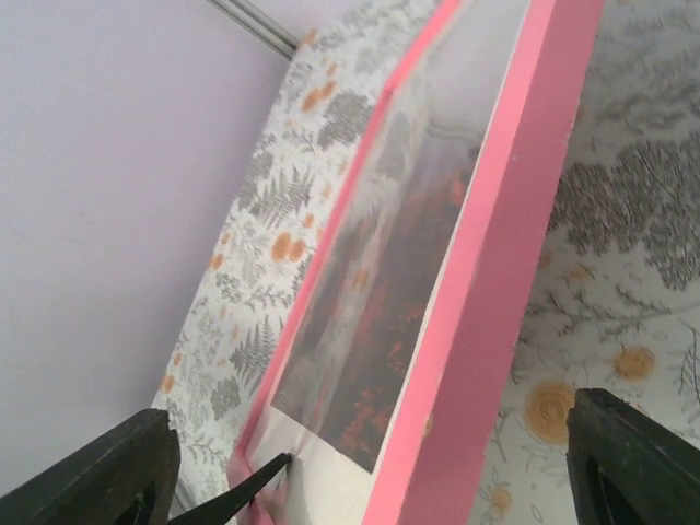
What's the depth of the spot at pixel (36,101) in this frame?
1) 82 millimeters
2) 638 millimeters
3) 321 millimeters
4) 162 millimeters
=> 2)
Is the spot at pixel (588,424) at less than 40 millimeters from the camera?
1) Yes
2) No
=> 2)
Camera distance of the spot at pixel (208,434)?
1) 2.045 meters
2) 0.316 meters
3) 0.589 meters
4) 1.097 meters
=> 3)
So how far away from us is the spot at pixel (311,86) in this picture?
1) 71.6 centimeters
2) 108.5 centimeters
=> 1)
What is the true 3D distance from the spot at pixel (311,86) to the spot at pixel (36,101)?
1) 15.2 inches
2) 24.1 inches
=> 1)
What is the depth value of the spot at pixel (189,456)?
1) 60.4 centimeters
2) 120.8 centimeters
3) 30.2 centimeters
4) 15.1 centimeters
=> 1)
